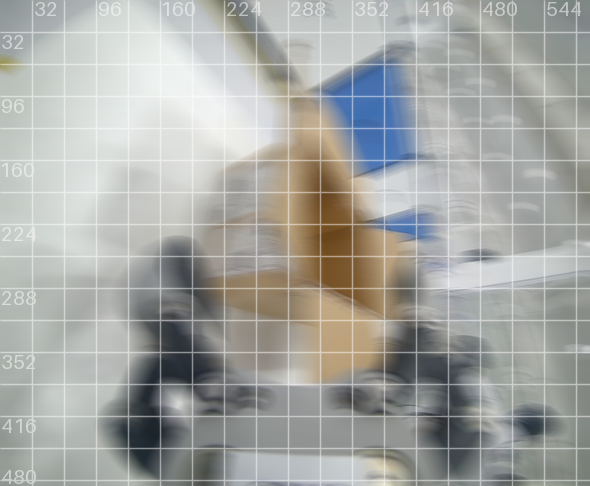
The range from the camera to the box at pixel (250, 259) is 0.9 feet.
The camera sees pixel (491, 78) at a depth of 17.5 feet.
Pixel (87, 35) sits 0.7 feet from the camera.
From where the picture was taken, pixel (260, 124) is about 5.6 feet away.
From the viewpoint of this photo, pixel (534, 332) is 18.0 feet away.
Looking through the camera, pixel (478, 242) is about 19.3 feet away.
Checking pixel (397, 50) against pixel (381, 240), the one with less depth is pixel (381, 240).
